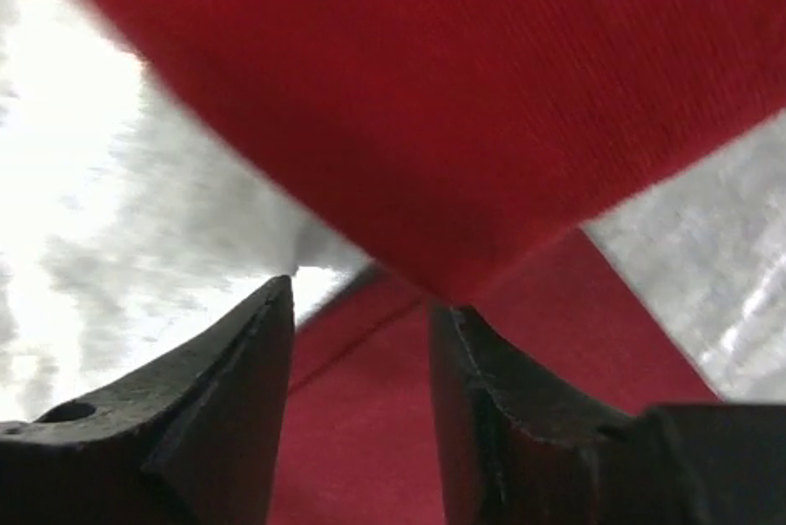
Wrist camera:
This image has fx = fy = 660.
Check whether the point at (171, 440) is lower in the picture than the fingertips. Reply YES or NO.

YES

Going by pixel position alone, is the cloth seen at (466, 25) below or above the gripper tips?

above

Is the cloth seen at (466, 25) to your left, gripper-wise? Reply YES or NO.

NO

